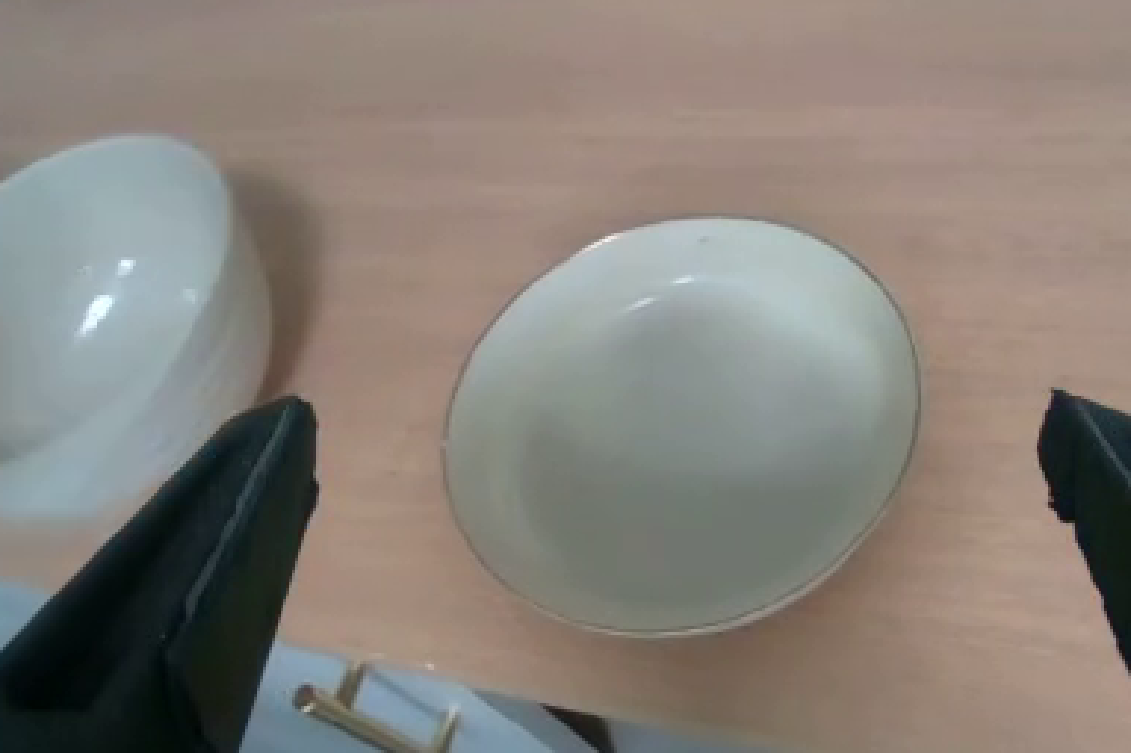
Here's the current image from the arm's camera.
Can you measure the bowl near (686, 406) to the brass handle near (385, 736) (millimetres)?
My estimate is 201 millimetres.
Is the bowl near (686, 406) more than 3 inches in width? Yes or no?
yes
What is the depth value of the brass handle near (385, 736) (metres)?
Approximately 0.394 metres.
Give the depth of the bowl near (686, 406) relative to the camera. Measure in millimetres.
About 294 millimetres from the camera.
